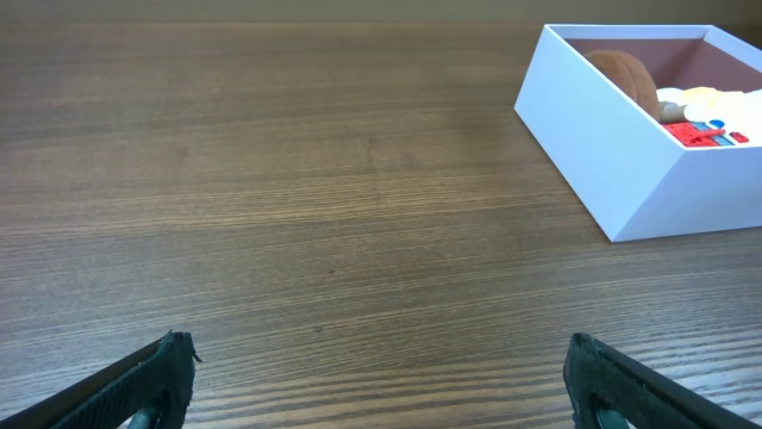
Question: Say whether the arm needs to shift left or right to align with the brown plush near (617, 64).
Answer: right

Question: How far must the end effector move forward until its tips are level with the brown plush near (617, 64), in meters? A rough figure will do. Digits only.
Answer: 0.28

